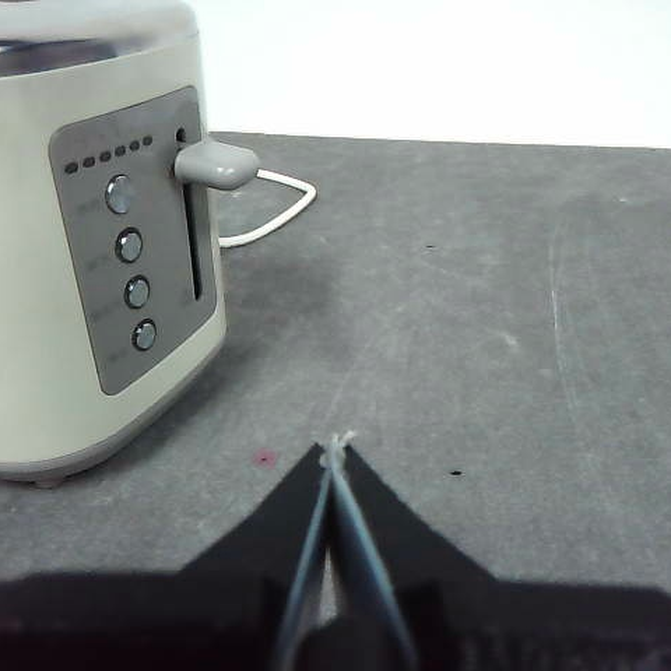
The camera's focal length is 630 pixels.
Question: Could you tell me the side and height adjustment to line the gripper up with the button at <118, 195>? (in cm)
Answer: left: 8.3 centimeters, up: 3.5 centimeters

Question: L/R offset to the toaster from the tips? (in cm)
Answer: left: 10.3 centimeters

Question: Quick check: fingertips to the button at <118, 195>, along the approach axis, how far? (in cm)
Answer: 12.4 centimeters

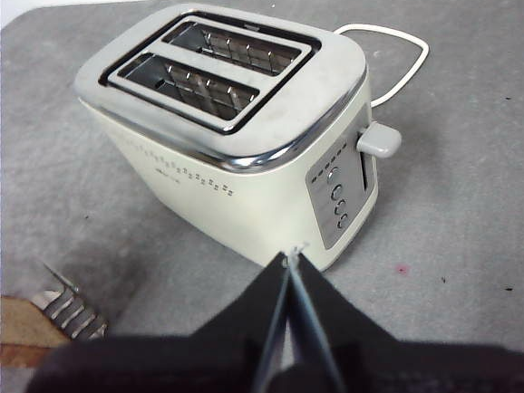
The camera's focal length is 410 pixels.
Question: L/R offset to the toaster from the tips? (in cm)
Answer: left: 4.7 centimeters

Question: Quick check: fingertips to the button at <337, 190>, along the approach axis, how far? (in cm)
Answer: 18.5 centimeters

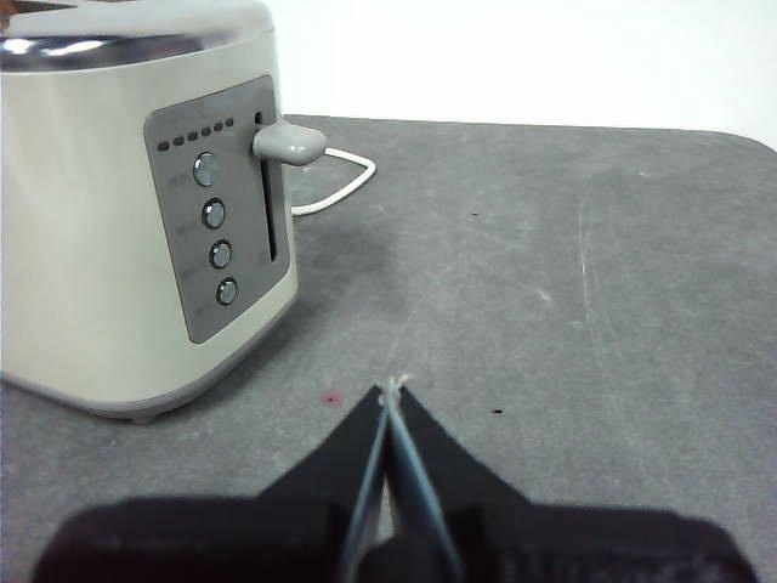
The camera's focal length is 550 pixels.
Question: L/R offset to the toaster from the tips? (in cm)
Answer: left: 10.3 centimeters

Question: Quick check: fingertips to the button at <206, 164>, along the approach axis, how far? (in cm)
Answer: 12.5 centimeters

